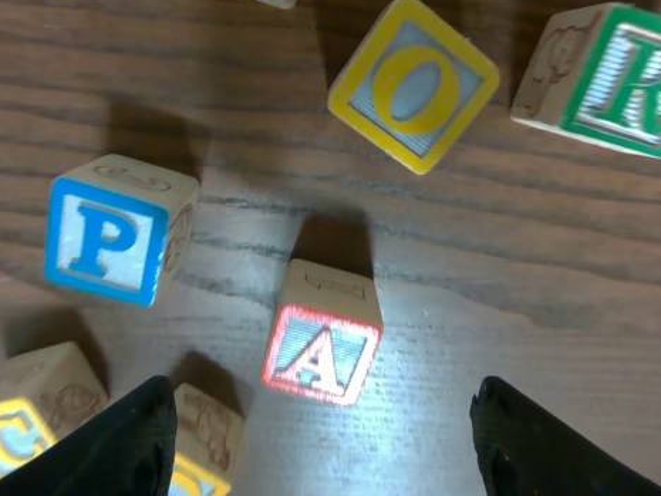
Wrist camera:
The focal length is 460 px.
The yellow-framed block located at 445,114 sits 11 centimetres from the camera.
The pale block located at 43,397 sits 15 centimetres from the camera.
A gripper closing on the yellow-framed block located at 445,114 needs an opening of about 3 centimetres.
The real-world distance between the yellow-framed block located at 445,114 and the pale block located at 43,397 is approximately 15 centimetres.
